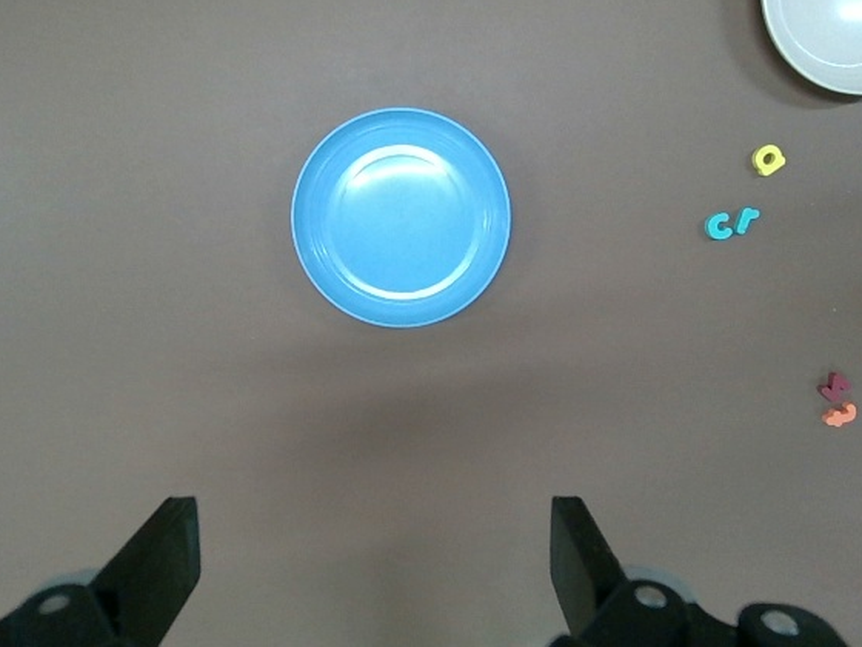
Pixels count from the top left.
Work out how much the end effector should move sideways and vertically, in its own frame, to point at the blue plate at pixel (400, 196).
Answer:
Move the gripper 0.1 in left and 4.3 in up.
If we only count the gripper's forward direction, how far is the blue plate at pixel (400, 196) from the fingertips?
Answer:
Around 15.8 in forward.
